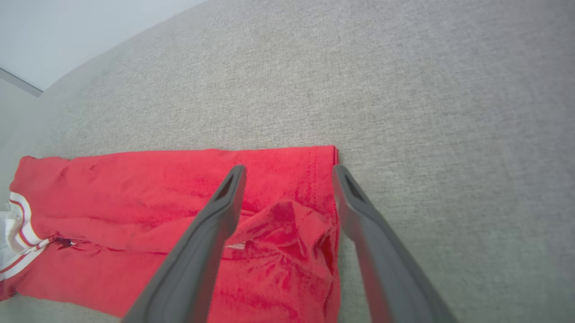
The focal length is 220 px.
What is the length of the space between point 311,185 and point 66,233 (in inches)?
9.50

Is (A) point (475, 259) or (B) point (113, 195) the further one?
(B) point (113, 195)

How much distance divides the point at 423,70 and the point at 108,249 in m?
0.29

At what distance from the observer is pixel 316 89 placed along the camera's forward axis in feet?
0.59

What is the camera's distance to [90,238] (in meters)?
0.19

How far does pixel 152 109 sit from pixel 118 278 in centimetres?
17.4

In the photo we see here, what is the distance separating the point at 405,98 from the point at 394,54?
43mm

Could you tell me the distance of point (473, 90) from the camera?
0.14 meters

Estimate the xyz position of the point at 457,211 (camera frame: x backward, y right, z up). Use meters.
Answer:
(-0.121, 0.096, -0.029)

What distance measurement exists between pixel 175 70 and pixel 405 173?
28.0 cm

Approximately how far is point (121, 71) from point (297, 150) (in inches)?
13.97

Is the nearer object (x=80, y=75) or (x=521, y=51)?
(x=521, y=51)

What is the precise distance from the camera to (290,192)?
14.6cm

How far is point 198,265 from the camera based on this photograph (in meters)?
0.06

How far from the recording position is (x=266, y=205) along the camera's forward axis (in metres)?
0.15

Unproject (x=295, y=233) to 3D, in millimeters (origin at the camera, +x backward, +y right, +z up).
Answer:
(-133, 6, -45)

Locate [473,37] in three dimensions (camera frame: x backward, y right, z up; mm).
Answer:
(-154, 138, 91)

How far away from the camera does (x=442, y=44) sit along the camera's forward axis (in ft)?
0.52

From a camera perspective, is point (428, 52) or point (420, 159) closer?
point (420, 159)

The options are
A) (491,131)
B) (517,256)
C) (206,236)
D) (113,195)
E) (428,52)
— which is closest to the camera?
(206,236)

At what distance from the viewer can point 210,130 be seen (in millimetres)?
199

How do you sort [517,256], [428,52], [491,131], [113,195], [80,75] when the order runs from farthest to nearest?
[80,75], [113,195], [428,52], [491,131], [517,256]

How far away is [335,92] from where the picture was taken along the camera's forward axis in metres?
0.17
